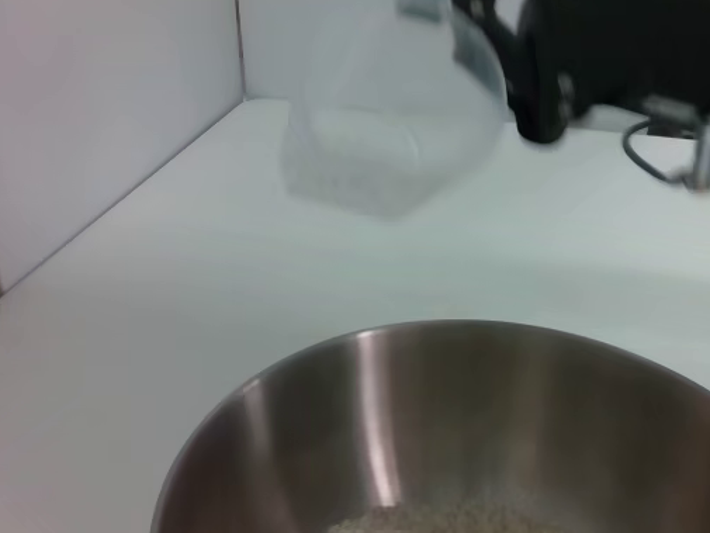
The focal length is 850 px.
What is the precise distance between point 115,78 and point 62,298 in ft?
0.616

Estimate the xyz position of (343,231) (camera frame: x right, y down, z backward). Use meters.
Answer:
(-0.008, -0.026, -0.629)

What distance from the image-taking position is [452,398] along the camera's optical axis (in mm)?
385

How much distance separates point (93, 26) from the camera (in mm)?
612

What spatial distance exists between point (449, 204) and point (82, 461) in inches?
13.78

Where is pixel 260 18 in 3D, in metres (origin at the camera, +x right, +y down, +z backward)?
(-0.091, -0.240, -0.837)

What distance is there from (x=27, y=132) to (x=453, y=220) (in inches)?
11.89

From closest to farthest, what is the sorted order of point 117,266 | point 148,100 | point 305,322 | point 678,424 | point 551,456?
point 678,424 → point 551,456 → point 305,322 → point 117,266 → point 148,100

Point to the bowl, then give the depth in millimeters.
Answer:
(384, 425), 380 millimeters

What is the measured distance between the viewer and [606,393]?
36.5cm

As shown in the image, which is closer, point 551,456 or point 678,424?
point 678,424

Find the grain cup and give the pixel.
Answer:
(391, 114)

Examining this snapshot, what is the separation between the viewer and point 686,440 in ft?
1.116

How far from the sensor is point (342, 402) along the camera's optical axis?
0.370 m

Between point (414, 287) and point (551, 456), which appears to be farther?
point (414, 287)

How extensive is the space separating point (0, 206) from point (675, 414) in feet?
1.358

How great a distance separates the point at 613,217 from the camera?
0.644 meters

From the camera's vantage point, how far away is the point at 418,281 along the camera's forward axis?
568 mm

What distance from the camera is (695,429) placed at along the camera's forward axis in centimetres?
33.8
